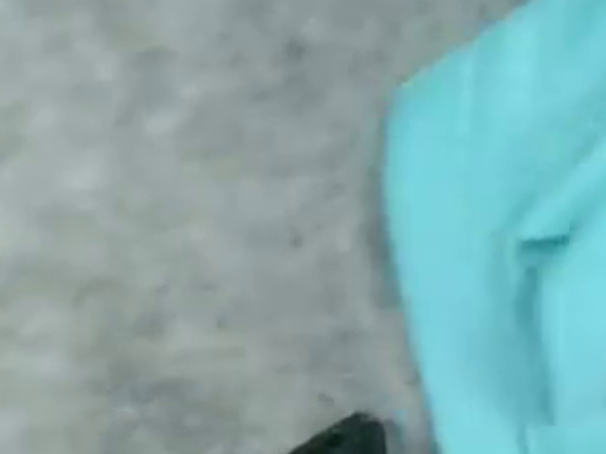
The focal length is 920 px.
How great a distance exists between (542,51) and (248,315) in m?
0.046

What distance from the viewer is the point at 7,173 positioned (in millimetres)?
110

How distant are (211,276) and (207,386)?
0.015 m

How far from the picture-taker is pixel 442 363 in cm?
11.1

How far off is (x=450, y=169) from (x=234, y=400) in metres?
0.041

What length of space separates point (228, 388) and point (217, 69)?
0.040m

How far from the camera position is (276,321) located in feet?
0.368

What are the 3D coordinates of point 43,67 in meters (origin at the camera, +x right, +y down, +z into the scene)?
(-0.027, -0.017, 0.105)

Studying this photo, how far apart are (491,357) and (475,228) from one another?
0.017m

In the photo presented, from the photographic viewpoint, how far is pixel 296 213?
0.107 meters

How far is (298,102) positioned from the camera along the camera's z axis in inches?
4.01

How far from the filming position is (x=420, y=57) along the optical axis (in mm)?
98

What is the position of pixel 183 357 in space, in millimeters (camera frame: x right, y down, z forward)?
(-15, 16, 116)

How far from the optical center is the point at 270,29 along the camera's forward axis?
0.326 ft

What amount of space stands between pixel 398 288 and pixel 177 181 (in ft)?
0.091

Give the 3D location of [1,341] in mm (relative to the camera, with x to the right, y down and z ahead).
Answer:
(-37, 14, 118)

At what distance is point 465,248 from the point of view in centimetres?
10.6

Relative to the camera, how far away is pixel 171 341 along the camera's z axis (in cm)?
11.5
